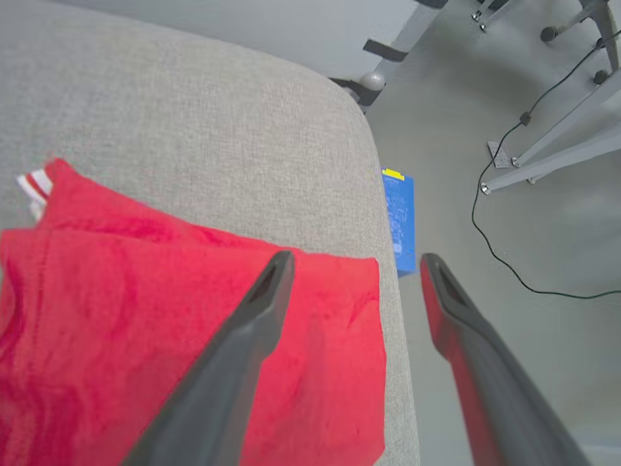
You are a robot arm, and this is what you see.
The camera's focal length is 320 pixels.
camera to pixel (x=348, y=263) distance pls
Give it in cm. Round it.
26 cm
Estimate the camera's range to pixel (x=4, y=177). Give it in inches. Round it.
8 in
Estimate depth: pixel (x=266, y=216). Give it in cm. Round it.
25 cm
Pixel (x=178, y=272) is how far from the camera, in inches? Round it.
7 in
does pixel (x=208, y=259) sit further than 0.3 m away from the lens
no
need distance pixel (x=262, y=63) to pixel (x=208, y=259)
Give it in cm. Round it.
21 cm
